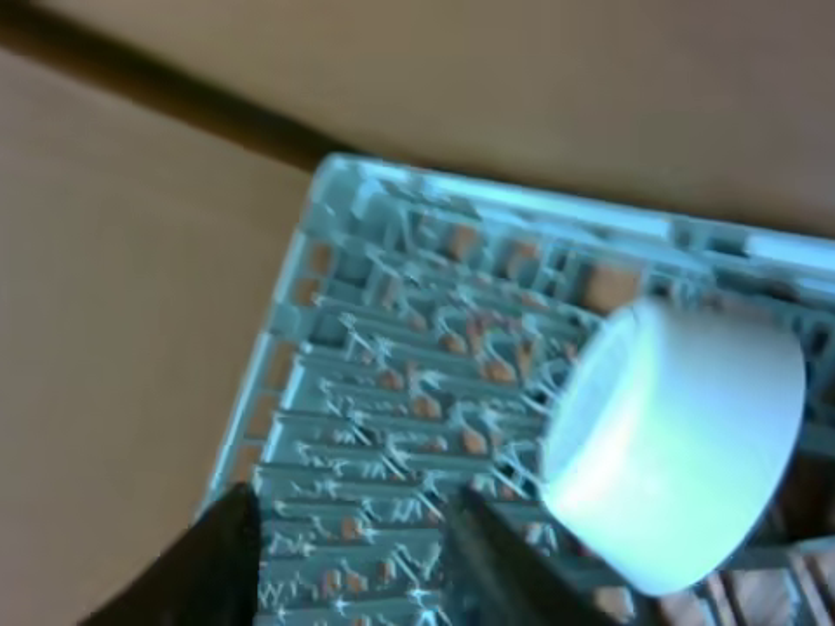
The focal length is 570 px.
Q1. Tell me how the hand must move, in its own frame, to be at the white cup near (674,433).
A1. Right: 115 millimeters / down: 52 millimeters / forward: 93 millimeters.

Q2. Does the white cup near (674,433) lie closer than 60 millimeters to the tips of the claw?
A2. No.

